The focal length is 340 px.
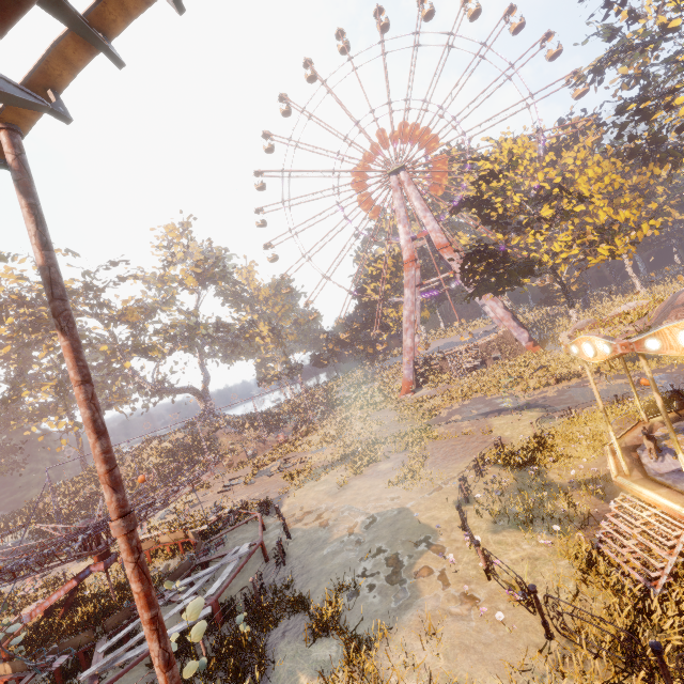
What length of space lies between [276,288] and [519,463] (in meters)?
67.4

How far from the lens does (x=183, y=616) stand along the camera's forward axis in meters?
7.84

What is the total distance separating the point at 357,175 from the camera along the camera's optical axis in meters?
46.0

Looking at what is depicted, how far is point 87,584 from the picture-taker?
54.9ft

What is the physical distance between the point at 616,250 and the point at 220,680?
3238 centimetres

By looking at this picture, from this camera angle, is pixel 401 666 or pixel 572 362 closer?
pixel 401 666

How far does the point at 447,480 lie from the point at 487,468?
5.91ft

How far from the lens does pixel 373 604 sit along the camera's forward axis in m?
9.25

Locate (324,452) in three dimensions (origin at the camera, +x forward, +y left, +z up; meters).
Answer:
(26.92, 1.39, -8.71)

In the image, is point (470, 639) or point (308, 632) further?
point (308, 632)

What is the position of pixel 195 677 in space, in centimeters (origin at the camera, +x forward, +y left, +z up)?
(868, 373, -850)

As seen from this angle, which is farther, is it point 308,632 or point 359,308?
point 359,308

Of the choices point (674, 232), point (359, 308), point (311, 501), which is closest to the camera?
point (311, 501)

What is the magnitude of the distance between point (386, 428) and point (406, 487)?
11973 millimetres

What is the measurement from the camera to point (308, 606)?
387 inches

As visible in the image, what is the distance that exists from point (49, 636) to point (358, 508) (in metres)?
12.0

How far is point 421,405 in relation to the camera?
31.6 m

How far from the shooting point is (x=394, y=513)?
13773mm

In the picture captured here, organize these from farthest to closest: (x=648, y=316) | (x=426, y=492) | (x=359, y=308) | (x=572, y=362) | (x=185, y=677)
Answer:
(x=359, y=308)
(x=572, y=362)
(x=426, y=492)
(x=648, y=316)
(x=185, y=677)

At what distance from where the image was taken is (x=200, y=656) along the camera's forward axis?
30.7 feet

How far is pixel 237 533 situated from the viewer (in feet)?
55.6

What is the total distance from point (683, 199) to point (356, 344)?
53.6m

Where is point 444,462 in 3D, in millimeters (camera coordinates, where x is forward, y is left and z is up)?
(17281, -5157, -6075)
